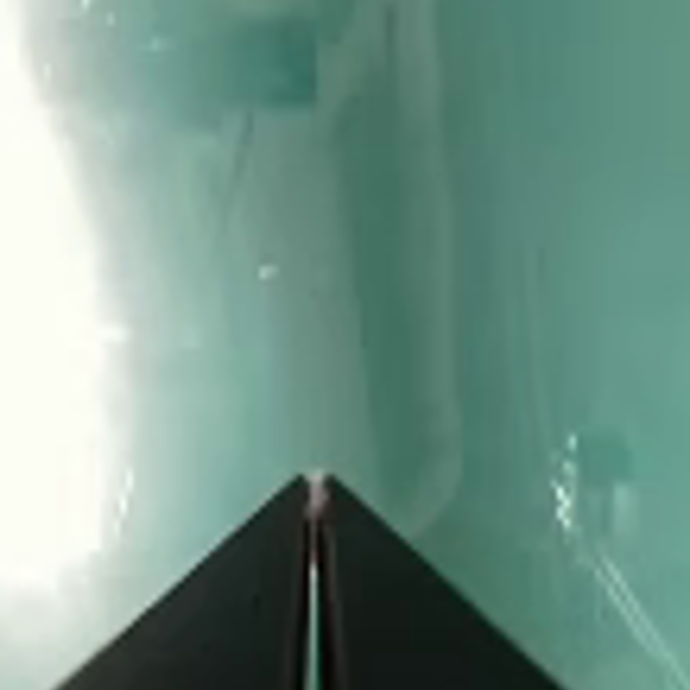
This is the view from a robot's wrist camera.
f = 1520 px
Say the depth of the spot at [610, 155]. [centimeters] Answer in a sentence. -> Measured from the camera, the spot at [610, 155] is 36.5 cm away.
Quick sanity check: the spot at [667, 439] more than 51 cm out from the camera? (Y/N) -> N
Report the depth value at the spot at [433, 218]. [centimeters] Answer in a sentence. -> In camera coordinates, the spot at [433, 218] has a depth of 36.5 cm.
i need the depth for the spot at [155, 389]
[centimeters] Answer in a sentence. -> In camera coordinates, the spot at [155, 389] has a depth of 37.2 cm.
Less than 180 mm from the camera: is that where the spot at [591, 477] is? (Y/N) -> N
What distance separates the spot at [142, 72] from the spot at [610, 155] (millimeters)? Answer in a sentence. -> The straight-line distance between the spot at [142, 72] and the spot at [610, 155] is 113 mm.
